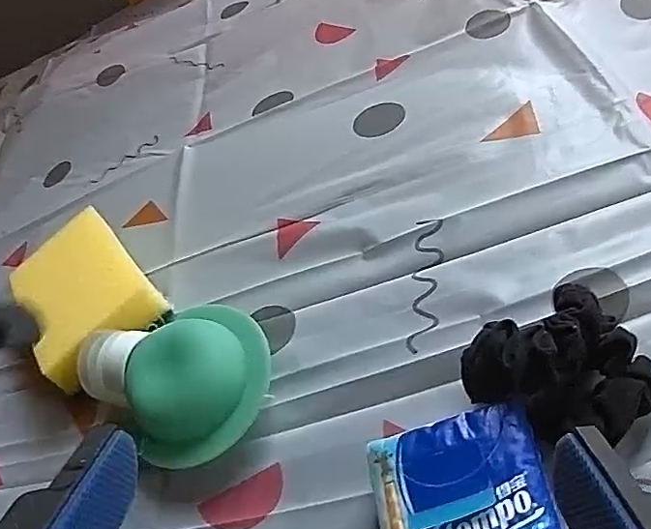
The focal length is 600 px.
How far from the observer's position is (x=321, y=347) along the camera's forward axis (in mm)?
248

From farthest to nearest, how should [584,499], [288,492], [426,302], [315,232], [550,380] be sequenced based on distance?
[315,232], [426,302], [288,492], [550,380], [584,499]

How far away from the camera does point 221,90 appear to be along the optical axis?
443 millimetres

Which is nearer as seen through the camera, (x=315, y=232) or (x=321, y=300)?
(x=321, y=300)

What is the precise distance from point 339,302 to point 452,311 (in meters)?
0.052

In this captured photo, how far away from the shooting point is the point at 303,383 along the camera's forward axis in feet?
0.788

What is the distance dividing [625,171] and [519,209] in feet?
0.173

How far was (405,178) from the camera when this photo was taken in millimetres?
291

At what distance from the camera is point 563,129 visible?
27.0 cm

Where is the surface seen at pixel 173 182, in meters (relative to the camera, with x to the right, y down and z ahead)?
(-0.097, -0.053, 0.371)

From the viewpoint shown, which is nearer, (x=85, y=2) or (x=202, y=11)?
(x=202, y=11)

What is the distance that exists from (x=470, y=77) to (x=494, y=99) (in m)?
0.027

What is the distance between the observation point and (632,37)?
11.25 inches

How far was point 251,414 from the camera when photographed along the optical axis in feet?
0.730

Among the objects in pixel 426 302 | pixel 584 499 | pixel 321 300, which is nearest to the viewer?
pixel 584 499

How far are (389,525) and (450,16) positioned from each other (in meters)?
0.319

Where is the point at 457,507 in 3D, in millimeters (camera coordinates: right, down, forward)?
(38, 71, 161)

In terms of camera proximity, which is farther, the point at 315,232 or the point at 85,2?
the point at 85,2

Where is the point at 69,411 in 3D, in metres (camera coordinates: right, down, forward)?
(-0.132, 0.075, 0.280)

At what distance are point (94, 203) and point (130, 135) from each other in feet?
0.288

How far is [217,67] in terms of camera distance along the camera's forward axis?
0.472 meters

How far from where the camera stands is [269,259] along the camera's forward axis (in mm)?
293

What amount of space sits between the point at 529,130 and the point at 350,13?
207mm
